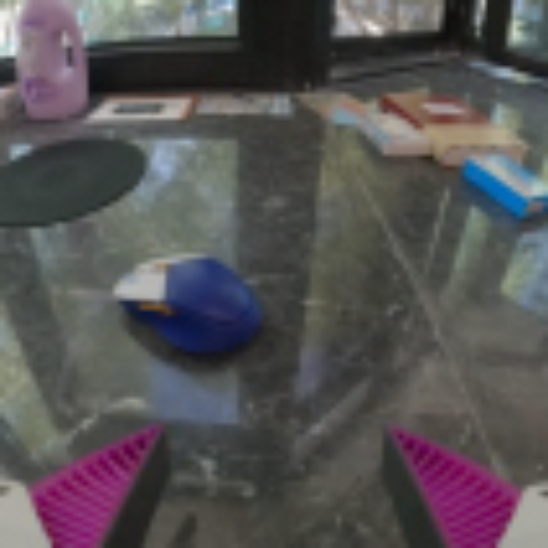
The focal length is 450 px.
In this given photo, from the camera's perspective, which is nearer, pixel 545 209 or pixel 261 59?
pixel 545 209

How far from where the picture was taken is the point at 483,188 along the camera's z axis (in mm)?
499

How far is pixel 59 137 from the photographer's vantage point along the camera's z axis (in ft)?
1.928

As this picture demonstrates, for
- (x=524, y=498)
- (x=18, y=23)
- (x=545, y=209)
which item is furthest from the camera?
(x=18, y=23)

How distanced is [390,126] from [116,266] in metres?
0.415

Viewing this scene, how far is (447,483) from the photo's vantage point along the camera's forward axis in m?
0.113

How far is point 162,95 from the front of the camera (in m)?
0.712

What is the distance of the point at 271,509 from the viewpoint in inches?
8.64

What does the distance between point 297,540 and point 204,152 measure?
0.456 metres

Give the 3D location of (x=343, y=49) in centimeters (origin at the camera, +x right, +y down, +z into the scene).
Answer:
(14.4, -46.2, 84.4)

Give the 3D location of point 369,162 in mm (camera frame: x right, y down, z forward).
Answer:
(119, -138, 542)

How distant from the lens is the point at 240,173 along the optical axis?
0.503 metres

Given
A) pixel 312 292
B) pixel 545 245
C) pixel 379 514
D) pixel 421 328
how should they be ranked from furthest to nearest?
1. pixel 545 245
2. pixel 312 292
3. pixel 421 328
4. pixel 379 514

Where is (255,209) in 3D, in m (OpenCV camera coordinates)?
(-0.018, -0.064, 0.445)

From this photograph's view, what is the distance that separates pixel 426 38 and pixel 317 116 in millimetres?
653

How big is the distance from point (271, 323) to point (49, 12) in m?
0.588

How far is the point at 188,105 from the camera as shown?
673mm

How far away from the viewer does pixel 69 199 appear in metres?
0.450

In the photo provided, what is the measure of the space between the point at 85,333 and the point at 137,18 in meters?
0.645

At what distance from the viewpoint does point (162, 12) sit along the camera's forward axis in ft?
2.269

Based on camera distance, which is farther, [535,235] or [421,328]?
[535,235]

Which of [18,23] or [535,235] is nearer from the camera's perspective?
[535,235]

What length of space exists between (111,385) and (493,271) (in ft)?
1.098
